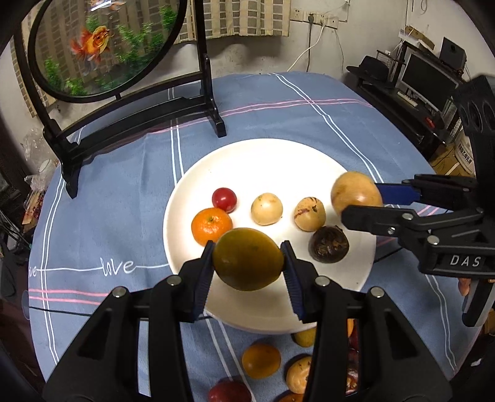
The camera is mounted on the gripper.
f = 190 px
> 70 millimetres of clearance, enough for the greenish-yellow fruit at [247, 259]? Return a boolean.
True
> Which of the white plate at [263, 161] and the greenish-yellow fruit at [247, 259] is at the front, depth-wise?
The greenish-yellow fruit.
